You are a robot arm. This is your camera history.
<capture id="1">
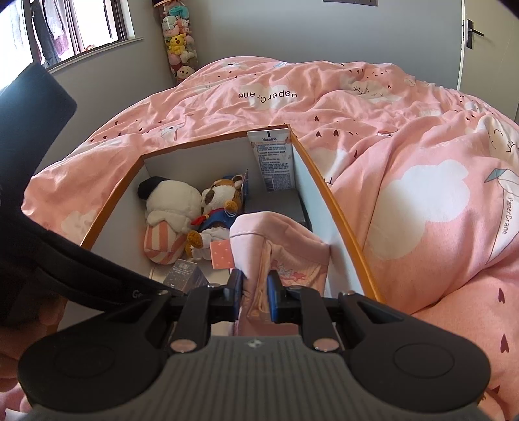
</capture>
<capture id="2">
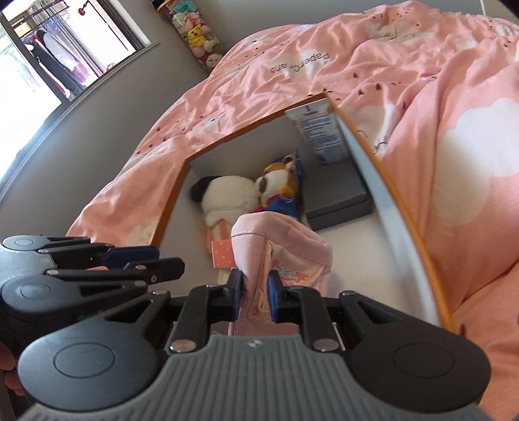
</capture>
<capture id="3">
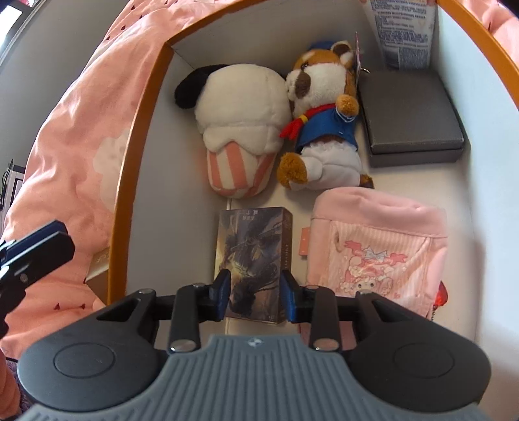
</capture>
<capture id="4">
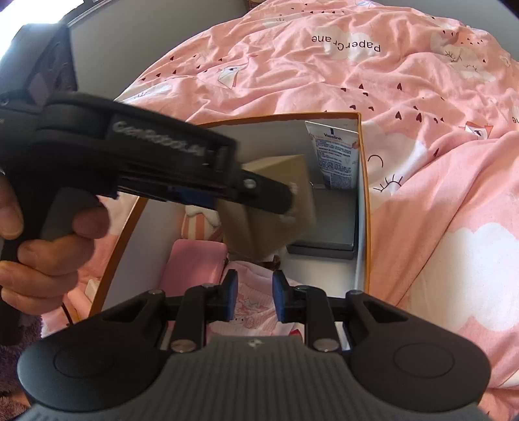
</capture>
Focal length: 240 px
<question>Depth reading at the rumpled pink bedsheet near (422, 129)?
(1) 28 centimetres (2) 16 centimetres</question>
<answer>1</answer>
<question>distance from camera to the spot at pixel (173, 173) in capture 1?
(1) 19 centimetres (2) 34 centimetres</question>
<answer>2</answer>
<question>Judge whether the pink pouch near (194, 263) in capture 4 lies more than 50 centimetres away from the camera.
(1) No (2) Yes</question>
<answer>1</answer>
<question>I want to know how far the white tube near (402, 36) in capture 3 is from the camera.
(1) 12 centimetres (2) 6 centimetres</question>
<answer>1</answer>
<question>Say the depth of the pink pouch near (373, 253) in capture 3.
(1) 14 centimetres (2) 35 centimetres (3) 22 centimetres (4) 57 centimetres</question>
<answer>1</answer>
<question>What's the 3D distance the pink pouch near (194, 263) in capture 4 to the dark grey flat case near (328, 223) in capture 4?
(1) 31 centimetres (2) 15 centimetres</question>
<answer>2</answer>
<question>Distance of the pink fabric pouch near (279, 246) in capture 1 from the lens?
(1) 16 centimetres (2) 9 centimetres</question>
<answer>1</answer>
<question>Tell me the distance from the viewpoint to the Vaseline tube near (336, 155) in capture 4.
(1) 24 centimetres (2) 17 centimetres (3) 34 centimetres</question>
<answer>1</answer>
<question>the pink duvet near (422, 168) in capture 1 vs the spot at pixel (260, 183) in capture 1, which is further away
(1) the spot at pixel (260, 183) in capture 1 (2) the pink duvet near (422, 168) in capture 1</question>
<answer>1</answer>
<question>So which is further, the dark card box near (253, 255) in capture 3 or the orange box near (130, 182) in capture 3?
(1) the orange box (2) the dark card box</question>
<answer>2</answer>
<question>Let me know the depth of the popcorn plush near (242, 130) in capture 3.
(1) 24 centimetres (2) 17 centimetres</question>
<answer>2</answer>
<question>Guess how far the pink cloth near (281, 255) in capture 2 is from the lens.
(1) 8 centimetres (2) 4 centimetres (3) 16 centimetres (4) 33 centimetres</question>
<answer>3</answer>
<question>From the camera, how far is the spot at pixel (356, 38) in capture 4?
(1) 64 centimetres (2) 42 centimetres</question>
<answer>2</answer>
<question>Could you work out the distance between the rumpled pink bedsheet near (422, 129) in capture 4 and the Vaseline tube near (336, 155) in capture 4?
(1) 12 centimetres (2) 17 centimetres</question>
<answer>2</answer>
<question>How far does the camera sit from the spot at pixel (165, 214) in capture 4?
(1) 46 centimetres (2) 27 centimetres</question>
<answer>2</answer>
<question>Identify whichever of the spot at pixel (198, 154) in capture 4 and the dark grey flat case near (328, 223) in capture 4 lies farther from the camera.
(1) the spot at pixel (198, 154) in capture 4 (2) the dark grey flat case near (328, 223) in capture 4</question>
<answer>2</answer>
